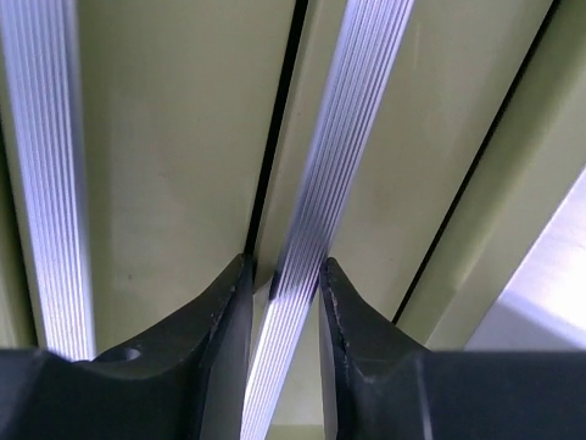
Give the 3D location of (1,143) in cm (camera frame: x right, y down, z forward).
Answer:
(-6.5, -1.7, 10.8)

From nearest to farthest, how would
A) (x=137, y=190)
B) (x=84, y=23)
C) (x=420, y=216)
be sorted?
(x=84, y=23) < (x=137, y=190) < (x=420, y=216)

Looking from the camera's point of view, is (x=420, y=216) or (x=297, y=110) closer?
(x=297, y=110)

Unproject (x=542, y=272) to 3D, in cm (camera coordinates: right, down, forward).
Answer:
(8.4, 1.8, 15.7)

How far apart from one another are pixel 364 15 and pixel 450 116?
1.67 inches

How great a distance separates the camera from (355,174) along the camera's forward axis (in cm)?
12.7

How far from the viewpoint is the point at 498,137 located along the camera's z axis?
137 mm

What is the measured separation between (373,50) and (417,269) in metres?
0.084

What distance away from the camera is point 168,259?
13.8cm

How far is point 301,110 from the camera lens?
112 millimetres

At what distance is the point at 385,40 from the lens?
0.103 metres

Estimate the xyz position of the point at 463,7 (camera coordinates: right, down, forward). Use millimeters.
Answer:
(39, -48, 106)

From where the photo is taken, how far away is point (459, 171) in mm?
144

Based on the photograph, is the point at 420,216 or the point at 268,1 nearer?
the point at 268,1

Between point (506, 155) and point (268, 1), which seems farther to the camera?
point (506, 155)

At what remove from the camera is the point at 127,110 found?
0.112 metres

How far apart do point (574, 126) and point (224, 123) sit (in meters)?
0.091

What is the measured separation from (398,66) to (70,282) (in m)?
0.100

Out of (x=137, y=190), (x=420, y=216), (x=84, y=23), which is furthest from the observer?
(x=420, y=216)

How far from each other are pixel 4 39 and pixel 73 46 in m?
0.012

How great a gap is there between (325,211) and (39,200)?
7.1 cm

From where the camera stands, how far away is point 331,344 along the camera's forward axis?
0.082 meters

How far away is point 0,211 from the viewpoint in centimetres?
11.5
